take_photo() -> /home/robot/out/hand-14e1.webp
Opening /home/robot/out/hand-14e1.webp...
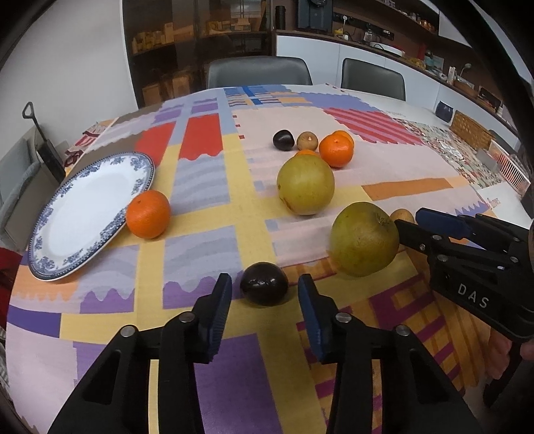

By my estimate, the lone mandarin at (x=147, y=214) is 5.5 inches from the camera.
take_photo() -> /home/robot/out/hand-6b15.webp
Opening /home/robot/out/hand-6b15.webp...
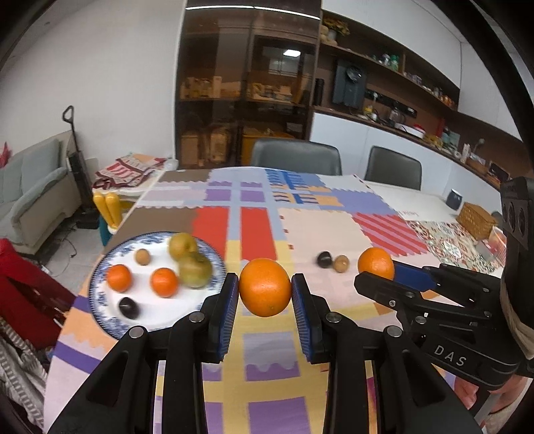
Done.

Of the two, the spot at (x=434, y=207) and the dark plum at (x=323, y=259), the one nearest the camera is the dark plum at (x=323, y=259).
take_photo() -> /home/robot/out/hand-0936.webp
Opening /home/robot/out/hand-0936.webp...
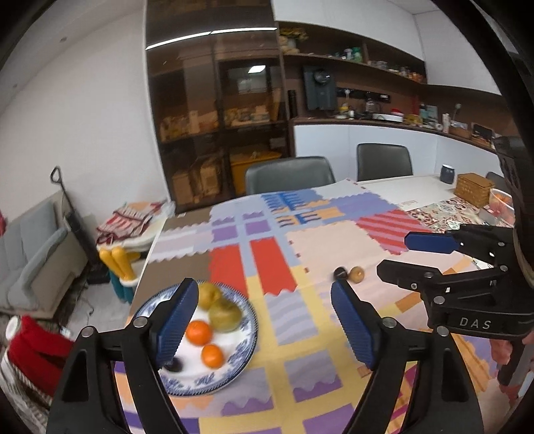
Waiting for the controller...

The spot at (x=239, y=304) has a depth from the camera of 12.0 inches.
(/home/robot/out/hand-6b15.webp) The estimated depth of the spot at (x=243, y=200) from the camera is 19.4 inches.
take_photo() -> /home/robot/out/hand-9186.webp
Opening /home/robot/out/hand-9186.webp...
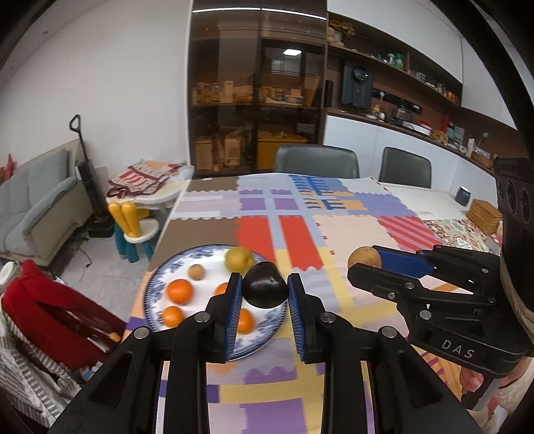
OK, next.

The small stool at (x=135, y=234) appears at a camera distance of 43.3 inches.
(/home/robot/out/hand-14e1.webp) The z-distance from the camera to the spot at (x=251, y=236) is 6.3 inches.
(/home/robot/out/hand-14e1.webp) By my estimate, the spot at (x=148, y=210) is 5.5 inches from the camera.
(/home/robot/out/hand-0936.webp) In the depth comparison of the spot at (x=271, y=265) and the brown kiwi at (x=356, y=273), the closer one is the brown kiwi at (x=356, y=273).
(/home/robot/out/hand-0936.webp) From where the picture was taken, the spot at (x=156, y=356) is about 2.4 inches away.
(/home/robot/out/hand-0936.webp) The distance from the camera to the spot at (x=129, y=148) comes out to 49.5 inches.
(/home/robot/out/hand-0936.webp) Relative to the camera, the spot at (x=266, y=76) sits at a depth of 42.5 inches.
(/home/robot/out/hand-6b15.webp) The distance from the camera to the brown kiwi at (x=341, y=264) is 12.3 inches.
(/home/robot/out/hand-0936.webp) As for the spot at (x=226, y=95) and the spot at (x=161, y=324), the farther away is the spot at (x=226, y=95).
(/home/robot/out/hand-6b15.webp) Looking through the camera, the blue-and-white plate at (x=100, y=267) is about 9.6 inches away.
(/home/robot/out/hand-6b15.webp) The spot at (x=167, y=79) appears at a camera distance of 43.2 inches.
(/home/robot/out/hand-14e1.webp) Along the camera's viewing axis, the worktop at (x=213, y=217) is 6.8 inches out.
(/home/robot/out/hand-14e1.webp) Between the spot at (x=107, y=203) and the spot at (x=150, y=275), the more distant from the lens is the spot at (x=107, y=203).
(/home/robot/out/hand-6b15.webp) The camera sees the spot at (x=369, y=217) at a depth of 19.5 inches.
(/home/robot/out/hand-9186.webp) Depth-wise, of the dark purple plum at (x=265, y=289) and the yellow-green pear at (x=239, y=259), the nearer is the dark purple plum.
